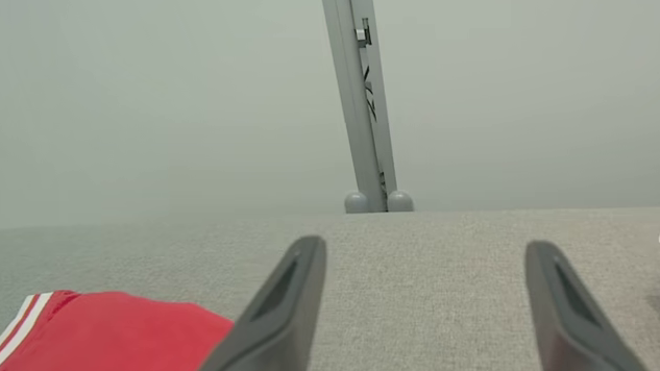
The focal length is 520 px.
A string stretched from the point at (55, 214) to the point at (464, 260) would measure 89 centimetres.
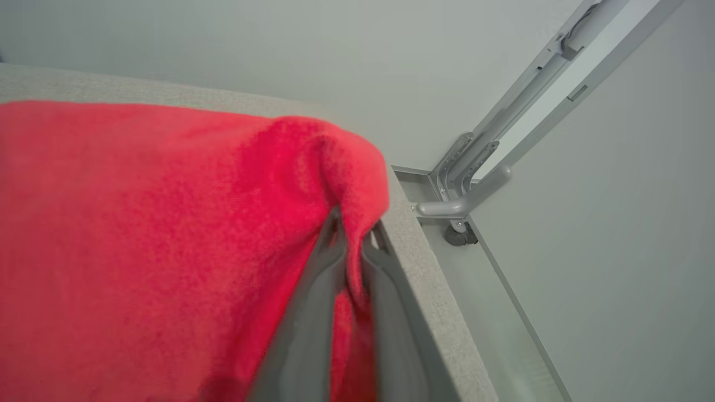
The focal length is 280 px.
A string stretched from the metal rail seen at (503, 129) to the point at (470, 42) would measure 24 centimetres.
